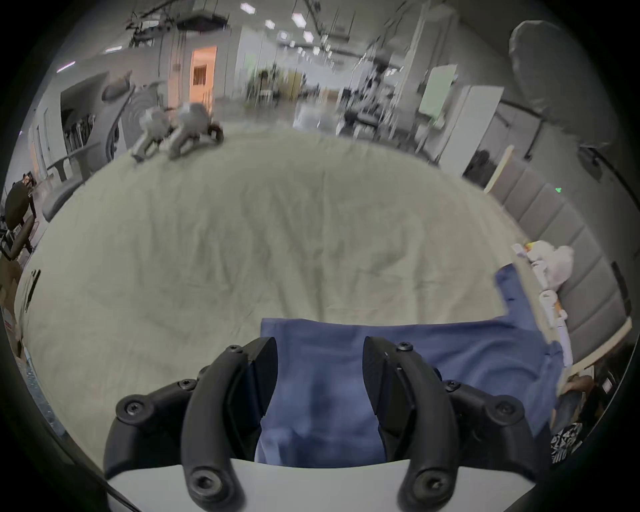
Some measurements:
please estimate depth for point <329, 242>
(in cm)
Roughly 27.6 centimetres.
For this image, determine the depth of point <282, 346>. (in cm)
Roughly 16.6 centimetres.
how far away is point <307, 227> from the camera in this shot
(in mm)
Roughly 289 millimetres.
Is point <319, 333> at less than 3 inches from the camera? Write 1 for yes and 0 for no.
0
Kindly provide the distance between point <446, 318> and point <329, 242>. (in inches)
Roughly 8.2 inches.
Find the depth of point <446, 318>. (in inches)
Roughly 8.9 inches.
